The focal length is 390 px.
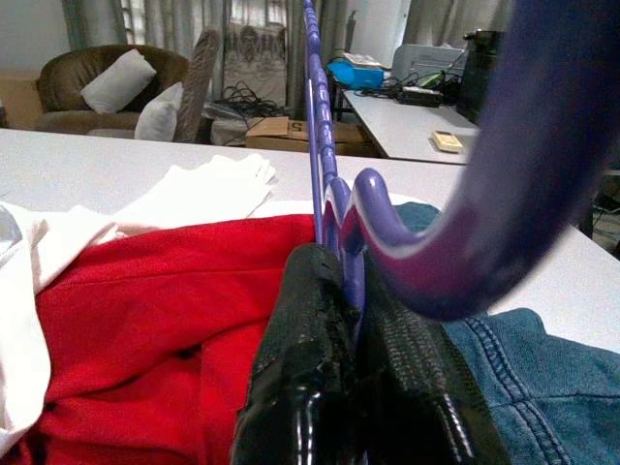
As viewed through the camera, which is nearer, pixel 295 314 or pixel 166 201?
pixel 295 314

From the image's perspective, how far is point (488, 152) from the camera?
0.214 ft

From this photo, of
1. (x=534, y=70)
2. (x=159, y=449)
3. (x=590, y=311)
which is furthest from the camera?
(x=590, y=311)

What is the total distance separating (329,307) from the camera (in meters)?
0.068

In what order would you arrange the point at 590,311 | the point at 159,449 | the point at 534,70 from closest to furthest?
the point at 534,70, the point at 159,449, the point at 590,311

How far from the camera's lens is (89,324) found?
188 millimetres

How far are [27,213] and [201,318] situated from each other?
115 millimetres

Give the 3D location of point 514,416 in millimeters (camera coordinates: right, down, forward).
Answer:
(93, 85, 177)

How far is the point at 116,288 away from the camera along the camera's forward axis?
7.57 inches

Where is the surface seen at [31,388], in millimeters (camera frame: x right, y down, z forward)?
(-120, 69, 168)

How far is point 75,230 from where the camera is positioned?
214 millimetres

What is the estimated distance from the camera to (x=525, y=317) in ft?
0.871

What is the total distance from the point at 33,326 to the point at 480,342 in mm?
225

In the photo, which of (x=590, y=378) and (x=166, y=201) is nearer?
(x=590, y=378)

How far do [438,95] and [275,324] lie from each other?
1.313m

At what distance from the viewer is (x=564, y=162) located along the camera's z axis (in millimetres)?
60

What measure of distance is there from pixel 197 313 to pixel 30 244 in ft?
0.321

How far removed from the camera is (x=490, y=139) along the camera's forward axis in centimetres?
6.5

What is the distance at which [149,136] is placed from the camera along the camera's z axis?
1.308m

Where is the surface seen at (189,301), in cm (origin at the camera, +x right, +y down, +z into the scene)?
(-5.8, 3.5, 18.8)

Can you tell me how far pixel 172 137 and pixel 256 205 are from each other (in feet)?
3.170

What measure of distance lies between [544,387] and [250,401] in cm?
19.0

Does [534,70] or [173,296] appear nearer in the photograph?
[534,70]
